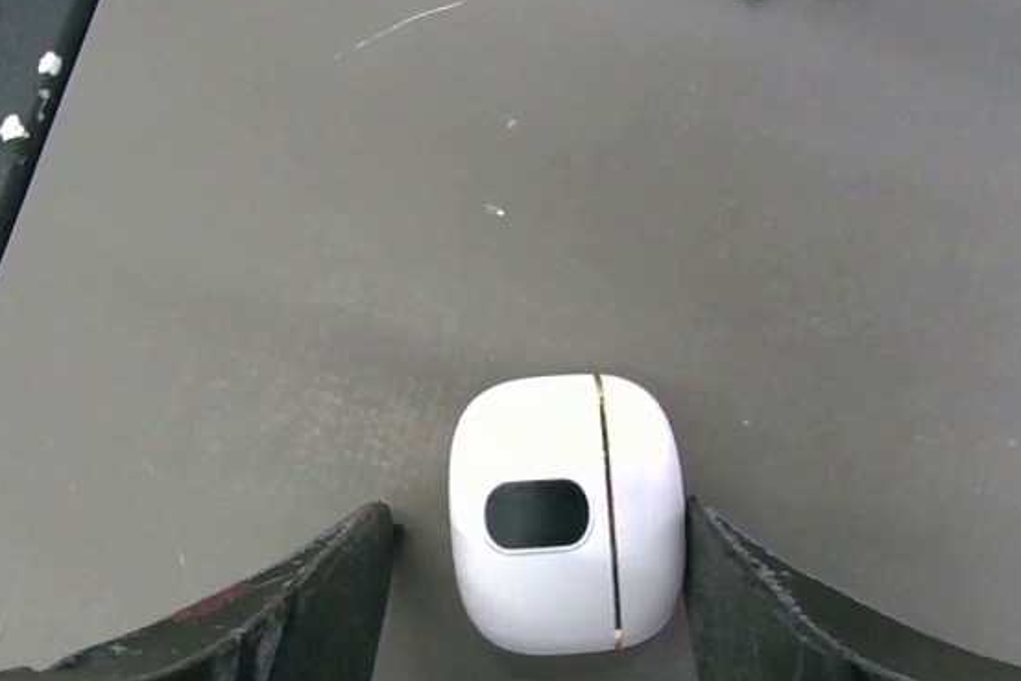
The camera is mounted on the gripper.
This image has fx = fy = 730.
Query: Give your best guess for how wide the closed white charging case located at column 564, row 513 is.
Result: 1.7 in
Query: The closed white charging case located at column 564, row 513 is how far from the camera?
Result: 5.1 in
